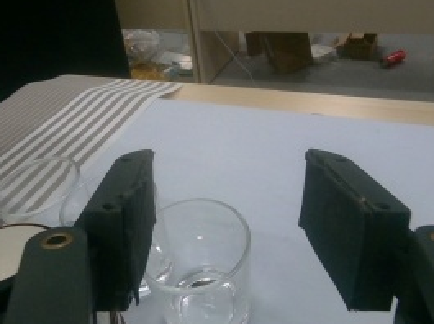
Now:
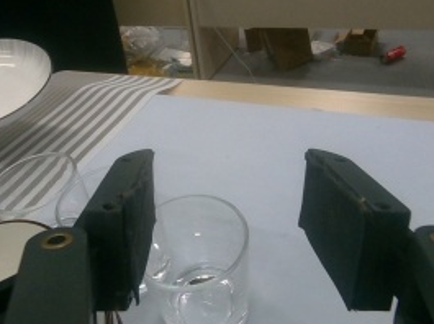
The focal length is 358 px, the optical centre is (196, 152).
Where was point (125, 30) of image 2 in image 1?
[126, 33]
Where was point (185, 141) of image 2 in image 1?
[187, 145]
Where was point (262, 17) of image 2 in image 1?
[263, 21]
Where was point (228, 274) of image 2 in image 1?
[230, 277]
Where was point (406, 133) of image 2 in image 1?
[406, 137]
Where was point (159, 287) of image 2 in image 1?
[161, 289]
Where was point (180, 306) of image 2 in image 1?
[183, 309]
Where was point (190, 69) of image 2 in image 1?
[191, 73]
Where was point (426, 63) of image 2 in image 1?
[426, 66]
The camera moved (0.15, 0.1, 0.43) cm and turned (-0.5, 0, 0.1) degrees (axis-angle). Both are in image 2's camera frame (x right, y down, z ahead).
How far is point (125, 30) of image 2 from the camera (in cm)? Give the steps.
Match in image 1: (126, 33)
Lens distortion: small
Without the rotation = (126, 33) rotated by (0.5, 0, -0.1) degrees = (126, 30)
Disparity in x = 126 - 125 = 1 px, too small to triangulate
Estimated depth ≈ 262.5 cm
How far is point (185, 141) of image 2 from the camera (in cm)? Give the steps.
Match in image 1: (187, 145)
Lens distortion: small
Without the rotation = (187, 145) rotated by (0.5, 0, -0.1) degrees = (187, 142)
Disparity in x = 187 - 185 = 2 px, too small to triangulate
Estimated depth ≈ 44.9 cm
